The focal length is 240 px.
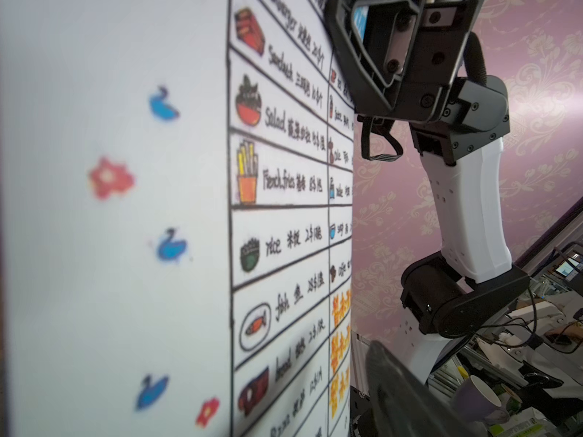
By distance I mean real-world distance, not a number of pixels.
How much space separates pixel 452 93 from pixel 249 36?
9.20 inches

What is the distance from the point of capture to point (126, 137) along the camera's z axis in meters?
0.038

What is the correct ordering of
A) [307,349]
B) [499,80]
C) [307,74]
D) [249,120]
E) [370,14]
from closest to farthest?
[249,120]
[307,74]
[307,349]
[370,14]
[499,80]

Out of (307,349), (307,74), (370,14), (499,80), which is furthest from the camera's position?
(499,80)

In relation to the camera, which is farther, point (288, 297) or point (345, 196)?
point (345, 196)

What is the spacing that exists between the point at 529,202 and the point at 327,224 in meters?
0.820

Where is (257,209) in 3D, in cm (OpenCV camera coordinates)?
(-1.0, -0.2, 7.0)

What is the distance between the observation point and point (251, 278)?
7.3cm

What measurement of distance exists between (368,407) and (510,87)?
77.6 cm

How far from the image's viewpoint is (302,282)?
102 mm

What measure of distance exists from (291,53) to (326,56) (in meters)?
0.037

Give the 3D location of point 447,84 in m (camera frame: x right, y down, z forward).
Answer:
(0.092, -0.075, 0.155)

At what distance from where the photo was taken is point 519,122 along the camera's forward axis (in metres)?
0.639

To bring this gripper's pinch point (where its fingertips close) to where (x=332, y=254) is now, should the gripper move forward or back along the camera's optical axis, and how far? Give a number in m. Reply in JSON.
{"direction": "forward", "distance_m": 0.035}

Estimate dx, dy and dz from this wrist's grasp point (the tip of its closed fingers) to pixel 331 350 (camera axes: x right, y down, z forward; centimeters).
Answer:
(3.0, 2.0, 4.4)

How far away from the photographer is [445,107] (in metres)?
0.230

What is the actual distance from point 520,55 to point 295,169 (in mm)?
797

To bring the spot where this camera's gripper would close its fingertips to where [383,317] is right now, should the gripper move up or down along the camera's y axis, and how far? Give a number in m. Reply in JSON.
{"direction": "down", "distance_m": 0.250}

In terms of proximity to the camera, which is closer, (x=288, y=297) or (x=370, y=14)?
(x=288, y=297)

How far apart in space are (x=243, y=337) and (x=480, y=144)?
0.968ft

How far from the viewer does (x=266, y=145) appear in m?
0.066

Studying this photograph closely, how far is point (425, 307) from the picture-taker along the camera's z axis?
0.382m

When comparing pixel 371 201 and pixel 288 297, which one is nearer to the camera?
pixel 288 297

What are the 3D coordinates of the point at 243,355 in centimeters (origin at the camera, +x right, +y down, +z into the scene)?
(-1.5, 4.0, 7.5)

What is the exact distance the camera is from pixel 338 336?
14.7cm

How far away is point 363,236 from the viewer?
76.3 centimetres

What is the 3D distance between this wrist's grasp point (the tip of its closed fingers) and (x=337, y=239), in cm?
6.6
